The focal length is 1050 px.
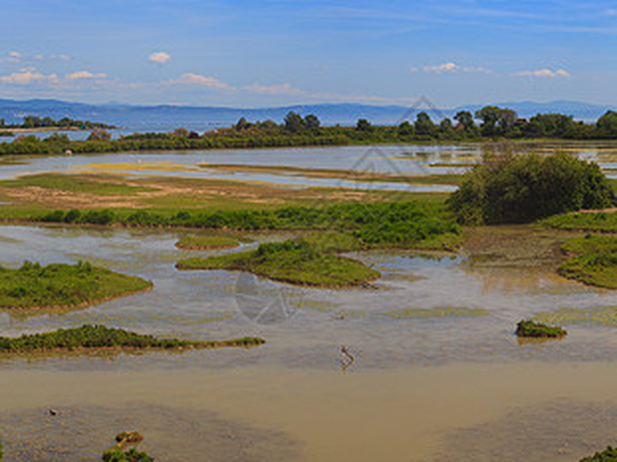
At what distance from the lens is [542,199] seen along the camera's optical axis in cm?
3957

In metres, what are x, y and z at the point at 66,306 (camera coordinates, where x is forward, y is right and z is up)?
(24.24, -5.54, -1.72)

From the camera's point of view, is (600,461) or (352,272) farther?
(352,272)

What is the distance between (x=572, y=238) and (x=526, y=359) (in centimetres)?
1550

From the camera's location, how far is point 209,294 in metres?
25.6

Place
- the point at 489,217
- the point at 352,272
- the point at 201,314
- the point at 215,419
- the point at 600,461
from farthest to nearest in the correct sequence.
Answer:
the point at 489,217 → the point at 352,272 → the point at 201,314 → the point at 215,419 → the point at 600,461

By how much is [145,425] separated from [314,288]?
11267 mm

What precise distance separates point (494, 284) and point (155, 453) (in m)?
14.4

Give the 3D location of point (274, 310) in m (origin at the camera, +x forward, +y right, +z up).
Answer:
(23.72, -0.75, -1.79)

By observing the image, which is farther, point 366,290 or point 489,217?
point 489,217

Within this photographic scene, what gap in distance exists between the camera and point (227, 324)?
22343mm

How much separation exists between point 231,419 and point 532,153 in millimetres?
28325

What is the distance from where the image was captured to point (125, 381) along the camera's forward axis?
1798 cm

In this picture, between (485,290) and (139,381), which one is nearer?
(139,381)

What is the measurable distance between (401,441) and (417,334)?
6.57 metres

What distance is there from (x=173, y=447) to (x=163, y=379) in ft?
11.7

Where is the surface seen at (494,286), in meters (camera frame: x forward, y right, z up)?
(26.63, 4.78, -1.42)

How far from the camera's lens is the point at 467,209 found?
128 feet

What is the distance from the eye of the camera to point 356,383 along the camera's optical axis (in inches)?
695

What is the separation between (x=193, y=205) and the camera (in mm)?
47508

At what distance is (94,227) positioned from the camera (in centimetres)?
4026

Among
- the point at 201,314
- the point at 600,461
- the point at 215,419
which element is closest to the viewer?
the point at 600,461

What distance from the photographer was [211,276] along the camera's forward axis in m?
28.1
